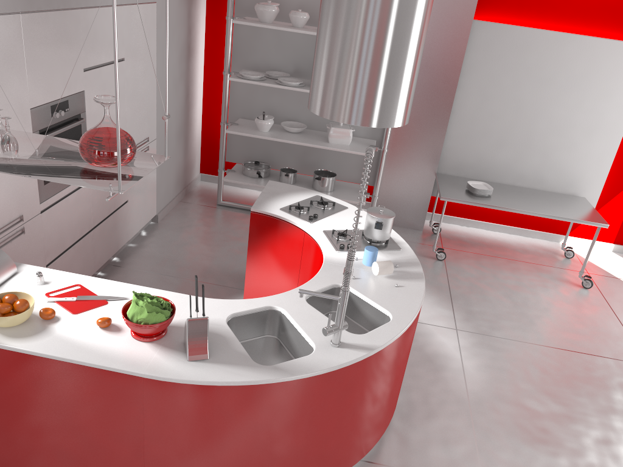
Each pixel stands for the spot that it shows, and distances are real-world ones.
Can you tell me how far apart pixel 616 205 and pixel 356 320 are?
4.34 meters

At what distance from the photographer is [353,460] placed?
9.35 feet

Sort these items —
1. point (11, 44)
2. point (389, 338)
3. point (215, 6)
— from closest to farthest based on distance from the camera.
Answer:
point (389, 338) < point (11, 44) < point (215, 6)

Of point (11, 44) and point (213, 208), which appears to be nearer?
point (11, 44)

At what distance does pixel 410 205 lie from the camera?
5.88 meters

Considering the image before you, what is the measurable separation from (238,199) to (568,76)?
361cm

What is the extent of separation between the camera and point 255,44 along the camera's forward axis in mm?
5476

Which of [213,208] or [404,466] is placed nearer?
[404,466]

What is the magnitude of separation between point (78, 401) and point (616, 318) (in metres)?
4.47

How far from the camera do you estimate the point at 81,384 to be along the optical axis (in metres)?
2.26

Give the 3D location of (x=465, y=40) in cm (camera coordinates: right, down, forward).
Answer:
(146, -183, 512)

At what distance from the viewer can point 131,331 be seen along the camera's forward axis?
2383mm

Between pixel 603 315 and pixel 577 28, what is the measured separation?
109 inches

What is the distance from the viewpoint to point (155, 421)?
2.29m

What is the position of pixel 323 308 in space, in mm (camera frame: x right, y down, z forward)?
(66, 420, 3019)

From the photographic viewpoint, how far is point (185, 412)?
2257mm

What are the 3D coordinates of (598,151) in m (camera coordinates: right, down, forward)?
(2.89, -0.82, 5.43)

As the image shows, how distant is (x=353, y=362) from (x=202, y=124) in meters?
4.46

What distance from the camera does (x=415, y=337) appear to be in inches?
164

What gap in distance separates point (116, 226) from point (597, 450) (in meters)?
3.83

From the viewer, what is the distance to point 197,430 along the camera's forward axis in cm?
230

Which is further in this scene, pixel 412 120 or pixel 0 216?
pixel 412 120

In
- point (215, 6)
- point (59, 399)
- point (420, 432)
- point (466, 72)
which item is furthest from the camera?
point (215, 6)
